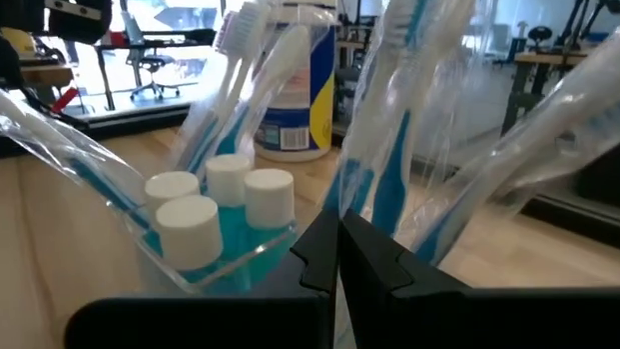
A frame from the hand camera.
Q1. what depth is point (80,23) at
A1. about 27.8 centimetres

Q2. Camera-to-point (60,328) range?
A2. about 19.0 centimetres

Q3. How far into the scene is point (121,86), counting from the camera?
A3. about 371.6 centimetres

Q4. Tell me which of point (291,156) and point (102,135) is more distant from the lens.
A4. point (102,135)

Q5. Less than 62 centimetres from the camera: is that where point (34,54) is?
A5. no

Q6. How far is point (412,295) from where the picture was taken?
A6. about 5.6 centimetres

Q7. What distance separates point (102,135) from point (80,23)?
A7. about 24.2 centimetres

